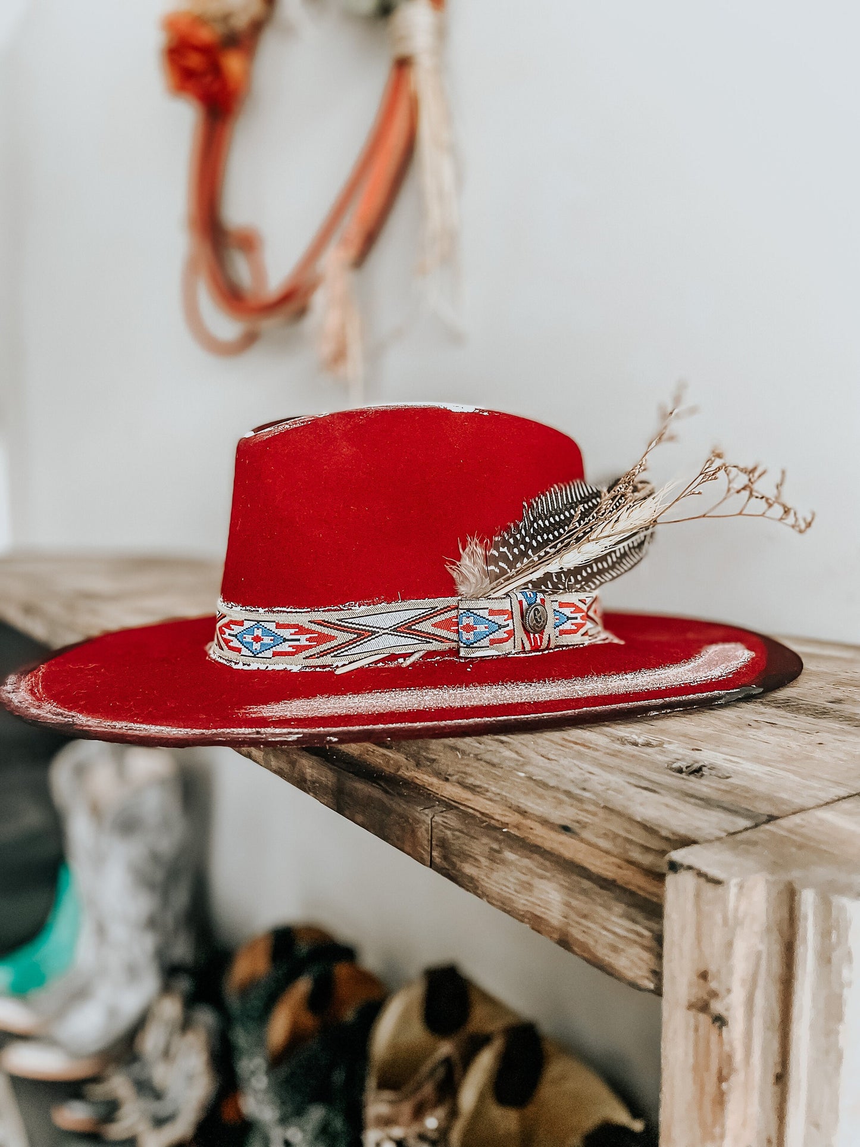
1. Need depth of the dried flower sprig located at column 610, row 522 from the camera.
Around 53.9 centimetres.
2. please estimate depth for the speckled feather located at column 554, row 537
Around 53.4 centimetres.
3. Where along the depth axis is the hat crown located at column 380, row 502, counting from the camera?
That's 53.0 centimetres.
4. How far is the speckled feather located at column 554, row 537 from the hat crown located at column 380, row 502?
About 8.7 centimetres, straight-line.
